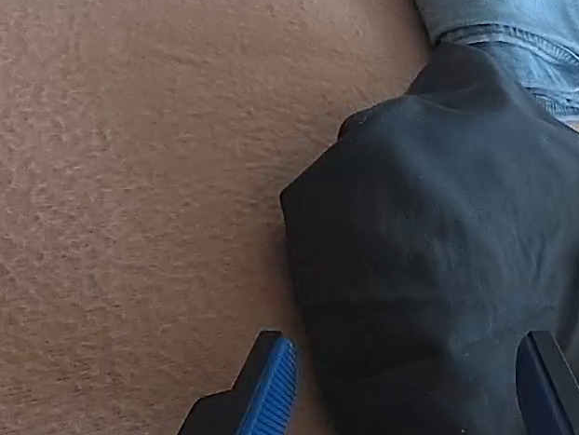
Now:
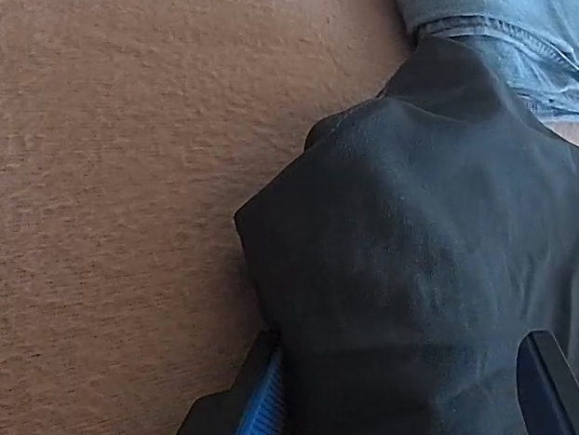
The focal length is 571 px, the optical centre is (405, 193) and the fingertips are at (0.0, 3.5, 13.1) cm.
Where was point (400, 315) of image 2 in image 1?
[417, 274]
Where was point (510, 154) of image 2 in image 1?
[518, 142]
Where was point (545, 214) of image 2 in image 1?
[557, 197]
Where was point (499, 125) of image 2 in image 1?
[506, 117]
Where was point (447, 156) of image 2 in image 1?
[459, 143]
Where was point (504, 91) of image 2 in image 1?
[515, 89]
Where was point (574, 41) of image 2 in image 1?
out of view
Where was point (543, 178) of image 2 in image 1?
[552, 164]
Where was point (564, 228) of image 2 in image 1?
[576, 210]
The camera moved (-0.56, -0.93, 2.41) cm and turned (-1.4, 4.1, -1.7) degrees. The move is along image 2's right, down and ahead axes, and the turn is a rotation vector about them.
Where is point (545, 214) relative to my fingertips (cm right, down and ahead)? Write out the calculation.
In image 1: (557, 197)
Lens distortion: small
With the camera's turn undone = (557, 197) rotated by (1.4, -4.1, 1.7) degrees = (514, 187)
Shift in x = 514 - 545 = -31 px
Pixels from centre = 514 - 405 = 109 px
Depth = (focal length · move right - pixels from centre · move ahead) / shift = (571 · (-0.56) - 109 · 2.41) / (-31) = (-319.76 - 262.69) / (-31) = -582.45 / (-31) = 18.8 cm
Right of the camera = (x - centre x) · depth / focal length = (545 - 405) · 18.8 / 571 = 4.6 cm
Down from the camera = (y - centre y) · depth / focal length = (214 - 193) · 18.8 / 571 = 0.7 cm
Offset = (right, down, depth) - fingertips = (4.6, 0.7, 18.8) - (0.0, 3.5, 13.1) = (4.6, -2.8, 5.7) cm
Is that point where the fingertips would close? no
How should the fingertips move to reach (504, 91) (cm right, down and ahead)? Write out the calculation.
In image 1: (515, 89)
Lens distortion: small
With the camera's turn undone = (515, 89) rotated by (1.4, -4.1, 1.7) degrees = (477, 78)
Shift in x = 477 - 504 = -27 px
Pixels from centre = 477 - 405 = 72 px
Depth = (focal length · move right - pixels from centre · move ahead) / shift = (571 · (-0.56) - 72 · 2.41) / (-27) = (-319.76 - 173.52) / (-27) = -493.28 / (-27) = 18.3 cm
Right of the camera = (x - centre x) · depth / focal length = (504 - 405) · 18.3 / 571 = 3.2 cm
Down from the camera = (y - centre y) · depth / focal length = (91 - 193) · 18.3 / 571 = -3.3 cm
Offset = (right, down, depth) - fingertips = (3.2, -3.3, 18.3) - (0.0, 3.5, 13.1) = (3.2, -6.8, 5.2) cm
Is that point where the fingertips would close? no
